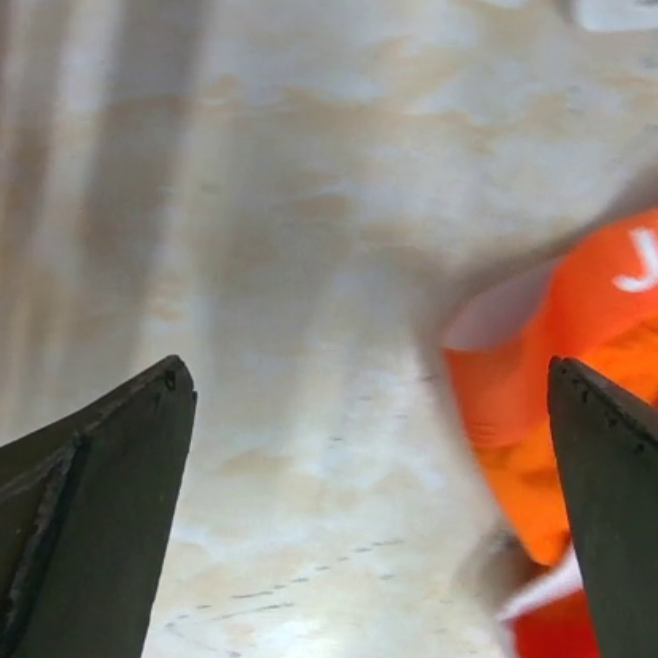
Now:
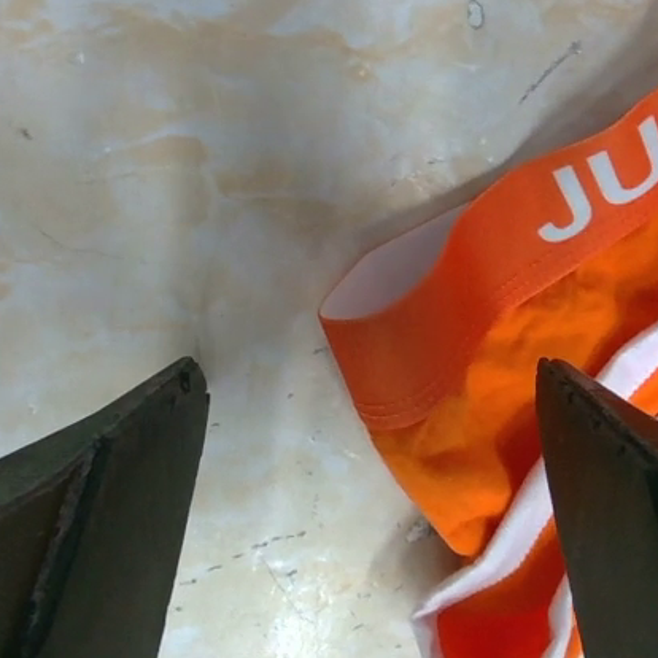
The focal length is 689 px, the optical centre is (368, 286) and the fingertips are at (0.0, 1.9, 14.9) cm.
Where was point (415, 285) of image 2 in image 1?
[515, 324]
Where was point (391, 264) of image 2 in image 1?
[497, 306]
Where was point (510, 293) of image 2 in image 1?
[592, 334]
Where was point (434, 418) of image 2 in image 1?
[531, 439]
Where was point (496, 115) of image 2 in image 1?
[586, 183]
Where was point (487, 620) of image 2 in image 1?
[561, 625]
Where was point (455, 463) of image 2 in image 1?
[543, 480]
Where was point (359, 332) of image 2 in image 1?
[469, 363]
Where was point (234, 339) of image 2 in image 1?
[359, 365]
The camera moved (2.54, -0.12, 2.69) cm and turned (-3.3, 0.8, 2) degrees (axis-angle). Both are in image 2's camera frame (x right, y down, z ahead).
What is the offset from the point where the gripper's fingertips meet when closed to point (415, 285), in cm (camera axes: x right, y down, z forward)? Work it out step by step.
Match in image 1: (515, 324)
Lens distortion: small
With the camera's turn undone = (515, 324) rotated by (3.3, -0.8, -2) degrees = (505, 279)
Disparity in x = 505 - 415 = 90 px
Pixels from centre = 505 - 368 = 137 px
Depth = (focal length · move right - pixels from centre · move ahead) / disparity = (689 · 2.54 - 137 · 2.69) / 90 = (1750.06 - 368.53) / 90 = 1381.53 / 90 = 15.4 cm
Right of the camera = (x - centre x) · depth / focal length = (415 - 368) · 15.4 / 689 = 1.1 cm
Down from the camera = (y - centre y) · depth / focal length = (285 - 286) · 15.4 / 689 = 0.0 cm
Offset = (right, down, depth) - fingertips = (1.1, 0.0, 15.4) - (0.0, 1.9, 14.9) = (1.1, -1.9, 0.5) cm
Would closing now pinch that exact spot? no
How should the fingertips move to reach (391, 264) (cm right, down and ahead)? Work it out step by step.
Match in image 1: (497, 306)
Lens distortion: small
With the camera's turn undone = (497, 306) rotated by (3.3, -0.8, -2) degrees = (487, 262)
Disparity in x = 487 - 391 = 96 px
Pixels from centre = 487 - 368 = 119 px
Depth = (focal length · move right - pixels from centre · move ahead) / disparity = (689 · 2.54 - 119 · 2.69) / 96 = (1750.06 - 320.11) / 96 = 1429.95 / 96 = 14.9 cm
Right of the camera = (x - centre x) · depth / focal length = (391 - 368) · 14.9 / 689 = 0.5 cm
Down from the camera = (y - centre y) · depth / focal length = (264 - 286) · 14.9 / 689 = -0.5 cm
Offset = (right, down, depth) - fingertips = (0.5, -0.5, 14.9) - (0.0, 1.9, 14.9) = (0.5, -2.4, 0.0) cm
Would closing now pinch that exact spot? no
